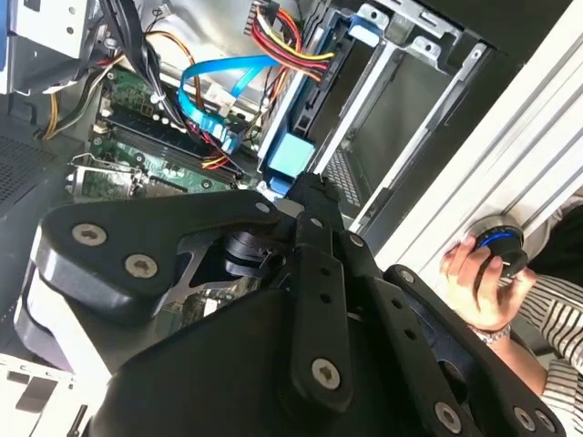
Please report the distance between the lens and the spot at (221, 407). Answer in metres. 0.056
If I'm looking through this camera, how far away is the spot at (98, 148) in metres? 0.376
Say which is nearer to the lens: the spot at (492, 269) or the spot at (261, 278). spot at (261, 278)
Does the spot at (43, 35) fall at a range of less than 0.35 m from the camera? Yes.
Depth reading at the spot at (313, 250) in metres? 0.098
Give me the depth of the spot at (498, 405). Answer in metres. 0.079
